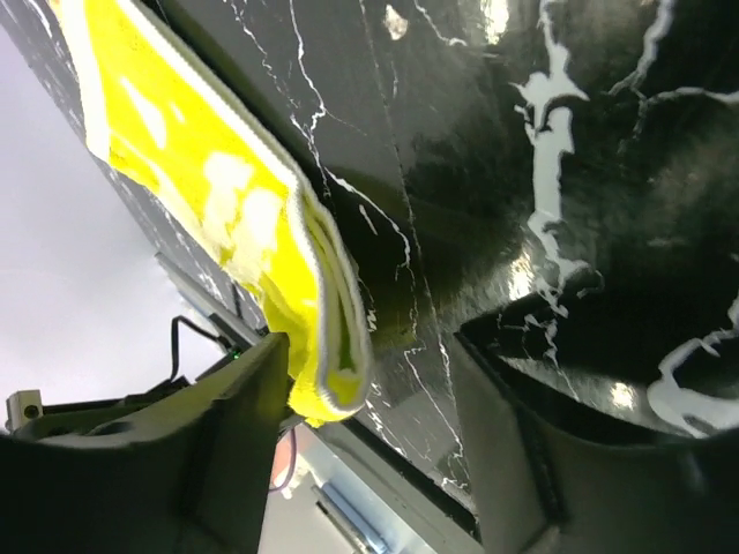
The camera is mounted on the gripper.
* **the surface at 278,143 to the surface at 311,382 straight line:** 9.2 centimetres
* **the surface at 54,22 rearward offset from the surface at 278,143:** 14.1 centimetres
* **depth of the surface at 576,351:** 11.1 centimetres
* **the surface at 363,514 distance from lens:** 69.9 centimetres
